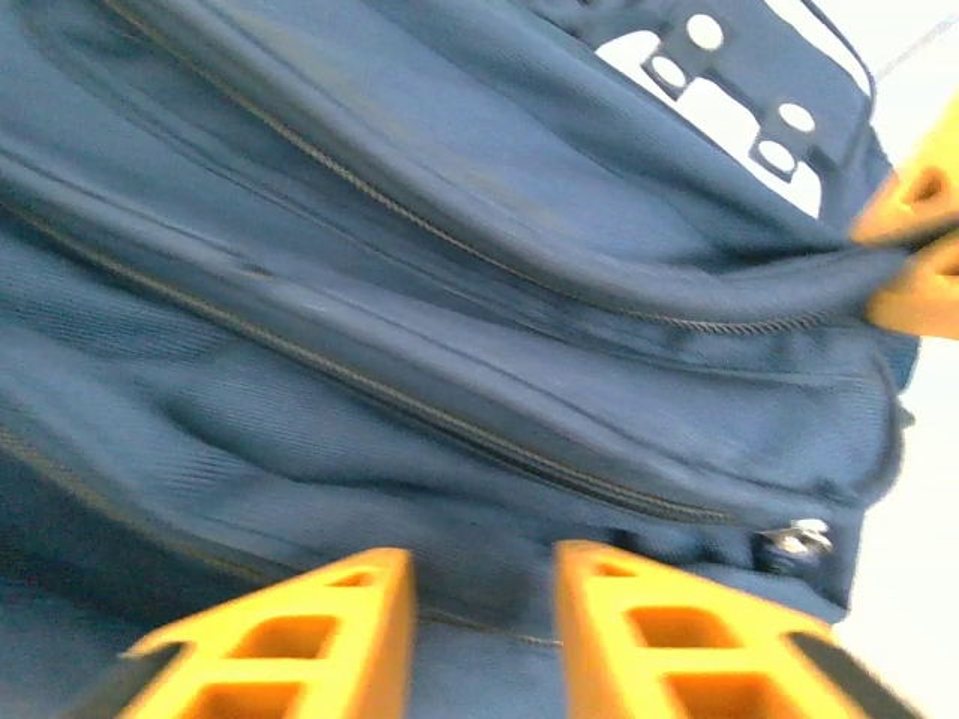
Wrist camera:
Prompt: Determine the left-right offset of the zip at (x=806, y=321) from the fingertips. (Unit: millimetres) Roughly is fine.
Response: right 56

Prompt: In the wrist-mounted camera's frame, is an up or a down shift needed to point at the zip at (x=806, y=321)?
Response: up

